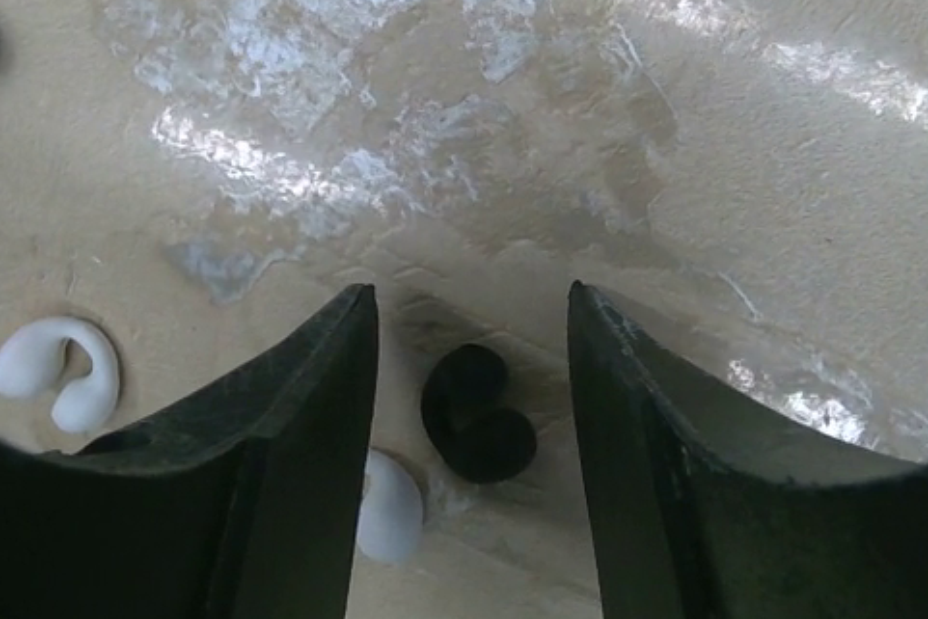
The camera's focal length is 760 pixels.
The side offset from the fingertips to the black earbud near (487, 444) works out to 3 mm right.
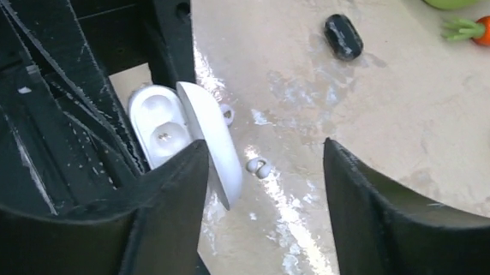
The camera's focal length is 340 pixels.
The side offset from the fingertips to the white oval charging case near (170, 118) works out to 44 mm left.
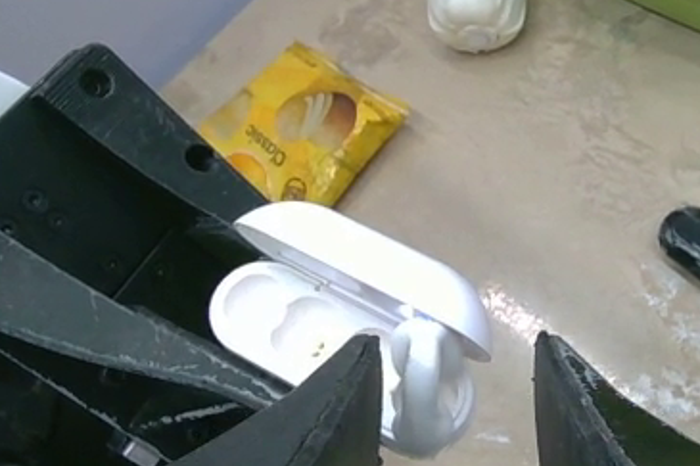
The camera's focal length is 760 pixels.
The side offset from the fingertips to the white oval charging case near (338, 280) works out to 26 mm left.
